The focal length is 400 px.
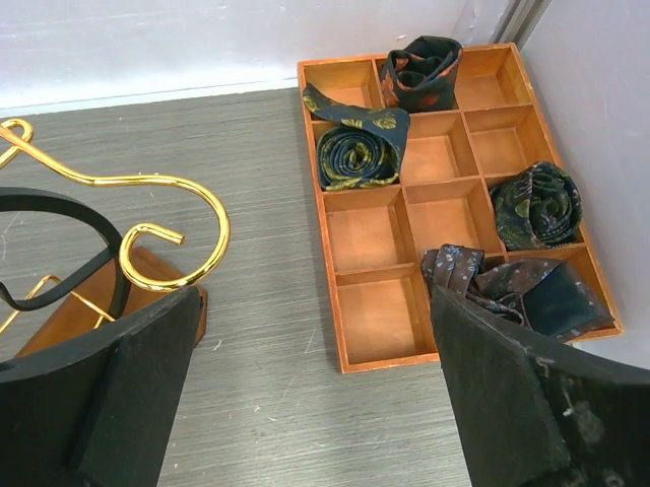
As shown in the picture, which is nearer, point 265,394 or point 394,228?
point 265,394

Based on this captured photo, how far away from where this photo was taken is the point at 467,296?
0.335 m

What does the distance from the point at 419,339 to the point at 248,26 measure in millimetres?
387

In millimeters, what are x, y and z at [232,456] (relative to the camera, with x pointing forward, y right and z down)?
(365, -81, 192)

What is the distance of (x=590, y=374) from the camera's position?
67 mm

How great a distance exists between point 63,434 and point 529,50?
56.0cm

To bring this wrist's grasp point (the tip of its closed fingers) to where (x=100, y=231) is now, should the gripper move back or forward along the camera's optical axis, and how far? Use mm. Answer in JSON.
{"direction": "forward", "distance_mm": 130}

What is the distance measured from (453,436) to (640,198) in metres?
0.270

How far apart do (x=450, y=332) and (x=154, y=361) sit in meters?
0.090

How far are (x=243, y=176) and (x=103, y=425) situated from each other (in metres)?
0.397

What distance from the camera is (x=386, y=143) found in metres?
0.410

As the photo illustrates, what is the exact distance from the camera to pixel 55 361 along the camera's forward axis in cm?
7.9

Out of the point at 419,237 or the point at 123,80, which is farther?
the point at 123,80

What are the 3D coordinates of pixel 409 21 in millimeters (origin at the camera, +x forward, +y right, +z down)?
(466, 106, -267)

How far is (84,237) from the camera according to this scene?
43.4 centimetres

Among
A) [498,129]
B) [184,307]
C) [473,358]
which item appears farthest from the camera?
[498,129]

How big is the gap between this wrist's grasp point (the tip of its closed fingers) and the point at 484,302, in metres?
0.237

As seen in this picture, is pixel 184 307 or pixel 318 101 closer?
pixel 184 307

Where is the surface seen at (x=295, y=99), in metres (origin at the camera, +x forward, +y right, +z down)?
(0.497, -0.031, -0.185)

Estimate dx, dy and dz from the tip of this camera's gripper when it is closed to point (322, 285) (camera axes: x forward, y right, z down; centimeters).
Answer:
(26.9, 0.5, 2.1)

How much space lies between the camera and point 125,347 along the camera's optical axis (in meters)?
0.095

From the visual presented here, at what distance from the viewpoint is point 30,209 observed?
21.4 centimetres

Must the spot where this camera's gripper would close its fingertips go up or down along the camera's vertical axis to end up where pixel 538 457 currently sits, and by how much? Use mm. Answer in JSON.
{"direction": "down", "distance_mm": 23}

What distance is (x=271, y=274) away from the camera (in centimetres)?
42.2

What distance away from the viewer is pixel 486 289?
0.343 meters

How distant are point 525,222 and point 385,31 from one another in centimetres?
28.5

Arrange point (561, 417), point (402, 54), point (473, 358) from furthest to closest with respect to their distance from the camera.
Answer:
point (402, 54) > point (473, 358) > point (561, 417)
